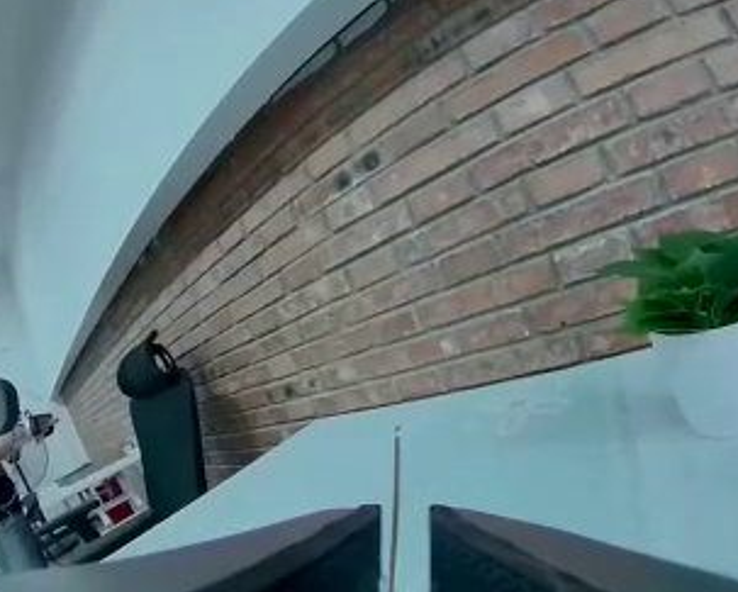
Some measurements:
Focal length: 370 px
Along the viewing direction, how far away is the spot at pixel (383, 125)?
The spot at pixel (383, 125) sits about 61.1 cm away.
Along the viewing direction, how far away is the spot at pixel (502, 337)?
The spot at pixel (502, 337) sits about 55.4 cm away.
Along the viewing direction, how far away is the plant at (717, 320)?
The plant at (717, 320) sits about 18.8 cm away.
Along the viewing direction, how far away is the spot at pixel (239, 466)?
The spot at pixel (239, 466) sits about 112.6 cm away.
